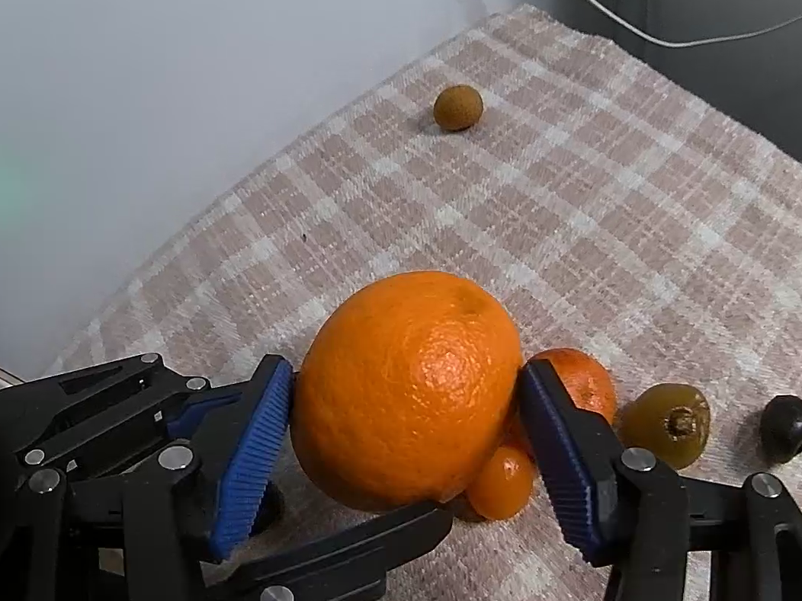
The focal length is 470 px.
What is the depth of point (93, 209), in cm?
22.5
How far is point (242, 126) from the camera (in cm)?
25.8
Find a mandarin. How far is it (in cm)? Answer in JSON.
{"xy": [582, 384], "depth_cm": 13.8}
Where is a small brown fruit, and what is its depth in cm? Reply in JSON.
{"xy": [457, 107], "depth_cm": 24.5}
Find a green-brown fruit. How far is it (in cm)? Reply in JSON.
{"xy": [665, 422], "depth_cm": 12.6}
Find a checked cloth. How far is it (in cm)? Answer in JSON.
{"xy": [665, 239], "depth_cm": 18.8}
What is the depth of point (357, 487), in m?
0.103
